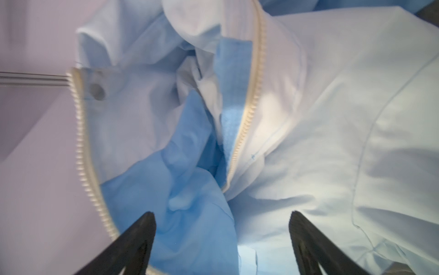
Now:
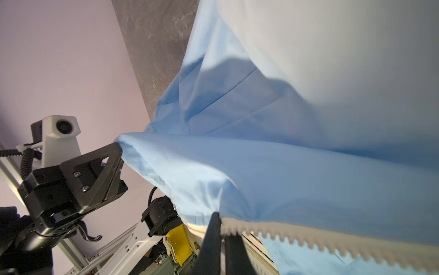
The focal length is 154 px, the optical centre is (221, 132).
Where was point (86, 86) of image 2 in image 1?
[70, 196]
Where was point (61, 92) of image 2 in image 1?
[46, 206]
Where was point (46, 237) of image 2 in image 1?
out of view
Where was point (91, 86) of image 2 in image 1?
[74, 195]
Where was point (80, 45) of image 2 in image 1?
[72, 165]
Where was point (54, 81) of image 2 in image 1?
[43, 198]
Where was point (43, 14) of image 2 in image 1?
[47, 149]
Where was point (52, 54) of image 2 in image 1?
[47, 176]
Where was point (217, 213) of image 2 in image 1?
moved
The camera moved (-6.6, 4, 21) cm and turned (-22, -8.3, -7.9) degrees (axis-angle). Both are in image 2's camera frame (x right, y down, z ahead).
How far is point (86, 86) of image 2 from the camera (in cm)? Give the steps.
Same point in image 1: (70, 196)
Lens distortion: small, but non-square pixels can throw off triangulation
Depth by eye ≈ 49.7 cm
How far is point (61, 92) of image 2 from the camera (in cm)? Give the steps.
Same point in image 1: (46, 206)
Lens distortion: small, but non-square pixels can throw off triangulation
Depth by eye ≈ 46.5 cm
